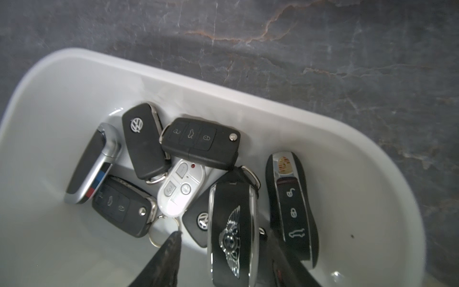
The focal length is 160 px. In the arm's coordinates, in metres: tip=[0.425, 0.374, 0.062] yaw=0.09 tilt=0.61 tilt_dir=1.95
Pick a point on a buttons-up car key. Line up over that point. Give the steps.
Buttons-up car key: at (292, 219)
Going straight down, the gripper lands at: (229, 226)
Error right in the image ~ 0.042 m
Error up in the image ~ 0.002 m
Image right, in the arm's axes = (cos(yaw), sin(yaw)) = (cos(0.09), sin(0.09)) = (0.996, 0.090)
Image up, in the arm's axes = (-sin(yaw), cos(yaw)) = (-0.090, 0.996)
Move = error right * image right + error up * image up = 0.042 * (0.996, 0.090) + 0.002 * (-0.090, 0.996) = (0.042, 0.006) m
Goal = tip + move = (0.425, 0.374) + (0.042, 0.006) = (0.467, 0.380) m
Distance to move = sqrt(0.042**2 + 0.006**2) = 0.042 m
Lined up before moving (within 0.02 m)? 0.042 >= 0.02, so no
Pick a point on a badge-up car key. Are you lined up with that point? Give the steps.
Badge-up car key: at (101, 153)
Going straight down, the gripper lands at: (229, 226)
Error right in the image ~ -0.116 m
Error up in the image ~ 0.047 m
Image right, in the arm's axes = (cos(yaw), sin(yaw)) = (cos(0.09), sin(0.09)) = (0.996, 0.090)
Image up, in the arm's axes = (-sin(yaw), cos(yaw)) = (-0.090, 0.996)
Move = error right * image right + error up * image up = -0.116 * (0.996, 0.090) + 0.047 * (-0.090, 0.996) = (-0.120, 0.036) m
Goal = tip + move = (0.425, 0.374) + (-0.120, 0.036) = (0.305, 0.410) m
Distance to move = sqrt((-0.120)**2 + 0.036**2) = 0.125 m
Lined up (within 0.02 m)? 0.125 >= 0.02, so no
